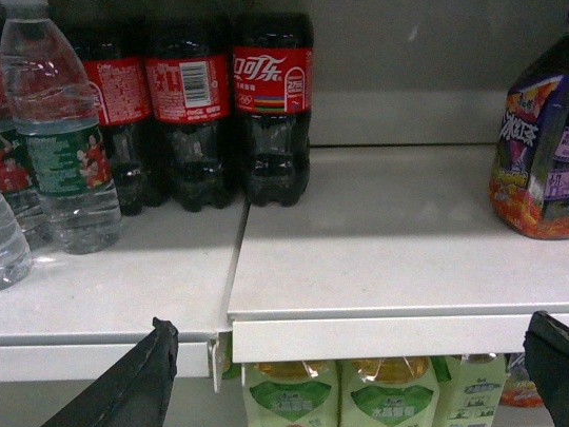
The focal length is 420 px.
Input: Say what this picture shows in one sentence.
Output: A shelf holds several bottled drinks, with more drinks on a lower level and dark gripper fingers at the bottom corners of the view.
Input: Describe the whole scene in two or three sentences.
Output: Dark cola bottles with red labels and clear bottles with green labels stand on the left of a white shelf, and a bottle with a purple and orange label stands at the right edge. The middle of the shelf is mostly empty. Below it, pale yellow-green drinks with green labels are partly visible, and two dark gripper fingers reach in from the lower corners.
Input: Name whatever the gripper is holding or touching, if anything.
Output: Nothing that can be seen.
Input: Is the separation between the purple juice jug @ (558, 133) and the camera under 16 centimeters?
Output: No
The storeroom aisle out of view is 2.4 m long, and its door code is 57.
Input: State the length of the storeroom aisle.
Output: The storeroom aisle is 2.4 m long.
